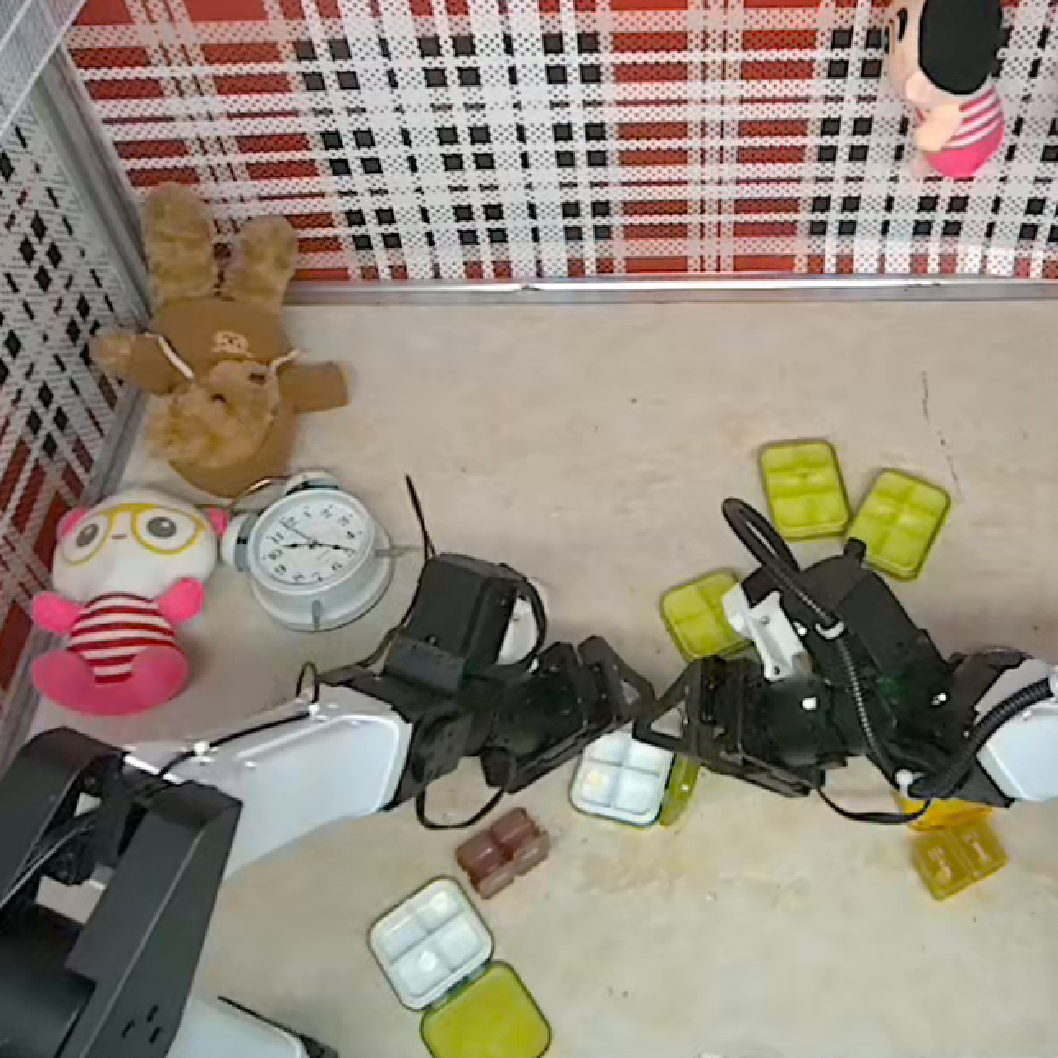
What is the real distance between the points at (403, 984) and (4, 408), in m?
0.579
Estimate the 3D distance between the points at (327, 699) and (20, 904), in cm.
18.0
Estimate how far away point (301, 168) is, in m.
1.168
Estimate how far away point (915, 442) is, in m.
1.122
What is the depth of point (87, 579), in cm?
95.2
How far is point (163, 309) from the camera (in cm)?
110.9
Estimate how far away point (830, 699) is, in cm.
77.0
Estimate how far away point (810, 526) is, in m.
1.051
